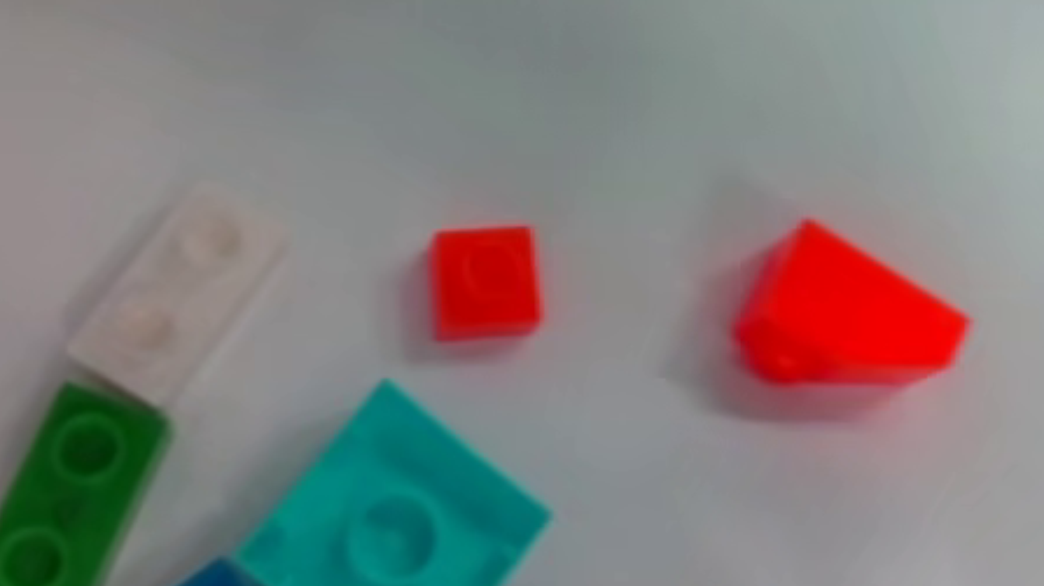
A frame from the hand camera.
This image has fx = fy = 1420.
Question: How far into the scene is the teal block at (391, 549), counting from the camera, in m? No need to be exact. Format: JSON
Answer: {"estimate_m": 0.21}

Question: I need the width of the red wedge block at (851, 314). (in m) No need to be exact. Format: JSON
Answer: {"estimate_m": 0.03}

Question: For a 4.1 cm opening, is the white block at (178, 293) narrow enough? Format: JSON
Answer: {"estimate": true}

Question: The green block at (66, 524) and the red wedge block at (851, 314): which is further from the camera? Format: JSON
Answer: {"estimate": "red wedge block"}

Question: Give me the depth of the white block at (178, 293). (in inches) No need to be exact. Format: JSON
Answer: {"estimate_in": 8}

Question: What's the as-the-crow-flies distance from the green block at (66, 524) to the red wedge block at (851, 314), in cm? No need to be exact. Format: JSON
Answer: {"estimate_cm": 12}

